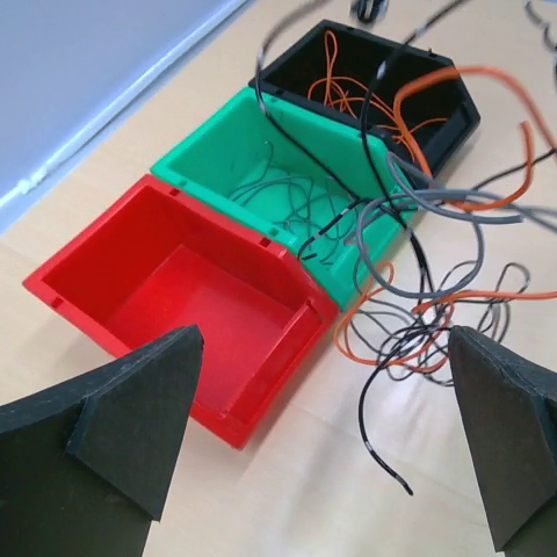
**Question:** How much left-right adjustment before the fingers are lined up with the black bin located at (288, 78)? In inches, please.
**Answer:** Roughly 1.7 inches left for the black bin located at (288, 78).

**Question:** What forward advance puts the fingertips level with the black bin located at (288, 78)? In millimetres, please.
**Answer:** Estimated 342 millimetres.

